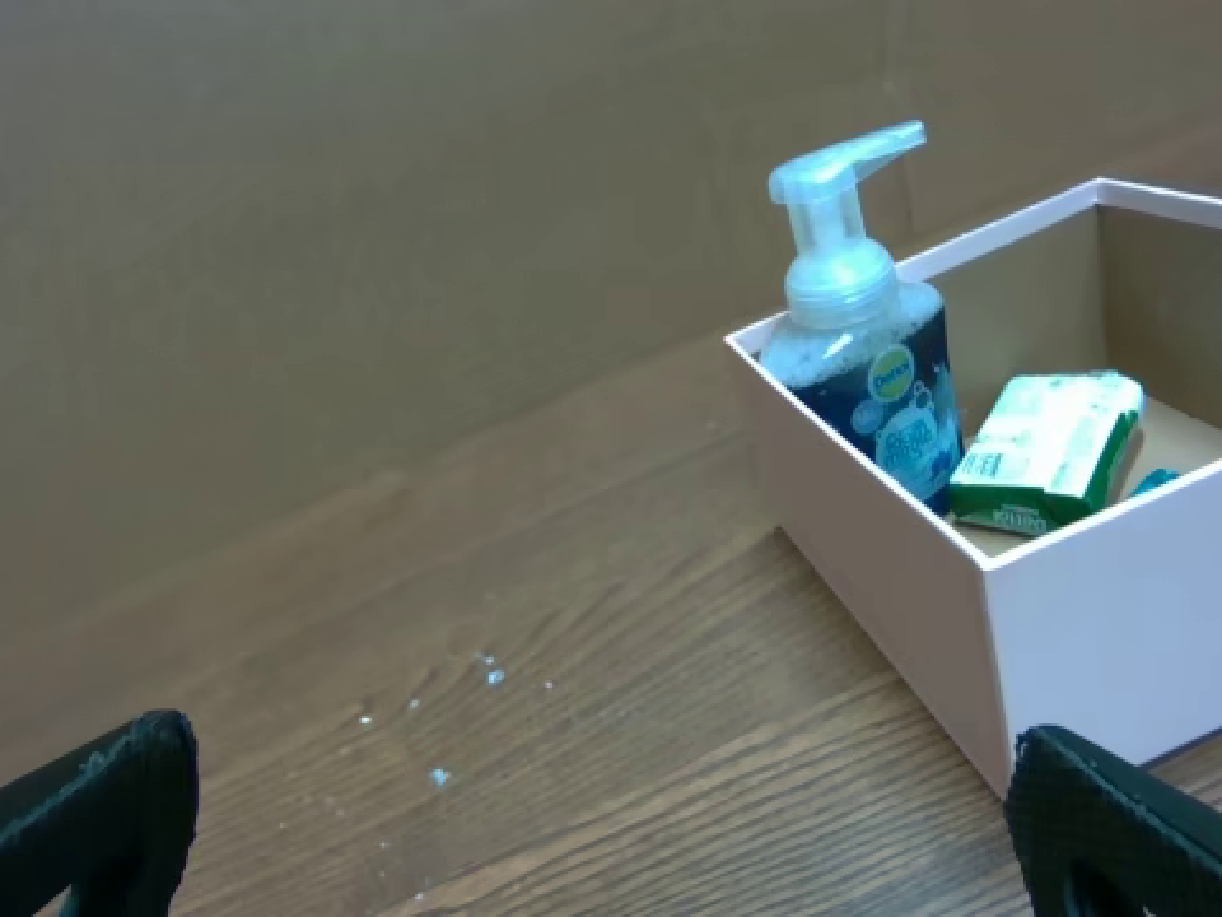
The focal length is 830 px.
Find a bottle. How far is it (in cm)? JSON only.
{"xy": [854, 355], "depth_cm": 31.6}
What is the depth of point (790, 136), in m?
0.587
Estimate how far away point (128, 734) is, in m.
0.084
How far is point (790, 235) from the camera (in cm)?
61.9
